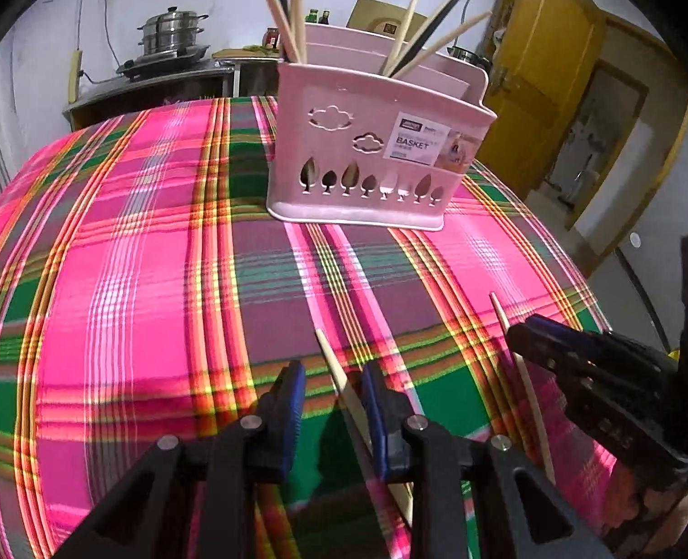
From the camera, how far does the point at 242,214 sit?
0.611ft

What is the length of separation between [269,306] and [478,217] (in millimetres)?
223

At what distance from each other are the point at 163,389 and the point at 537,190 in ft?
12.074

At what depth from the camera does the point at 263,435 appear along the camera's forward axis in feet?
0.222

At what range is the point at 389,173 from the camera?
179mm

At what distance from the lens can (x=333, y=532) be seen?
8.0 cm

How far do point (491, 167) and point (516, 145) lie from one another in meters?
0.235

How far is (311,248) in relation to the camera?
0.176 metres

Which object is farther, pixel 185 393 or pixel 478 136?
pixel 478 136

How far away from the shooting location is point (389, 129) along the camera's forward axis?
0.151 m

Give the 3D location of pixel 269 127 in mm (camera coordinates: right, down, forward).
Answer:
(-90, -191, 302)

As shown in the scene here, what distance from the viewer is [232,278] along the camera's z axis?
5.88 inches

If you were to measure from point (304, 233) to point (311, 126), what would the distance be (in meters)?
0.071

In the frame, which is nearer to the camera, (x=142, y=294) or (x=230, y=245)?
(x=142, y=294)

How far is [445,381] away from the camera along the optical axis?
136 mm

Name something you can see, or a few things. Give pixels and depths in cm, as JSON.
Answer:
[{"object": "plaid tablecloth", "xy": [132, 257], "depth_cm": 14.2}, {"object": "pale wooden chopstick", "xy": [336, 375], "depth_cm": 12.5}]

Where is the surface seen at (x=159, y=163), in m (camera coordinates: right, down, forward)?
(-0.179, -0.118, 0.214)

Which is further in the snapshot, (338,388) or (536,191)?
(536,191)
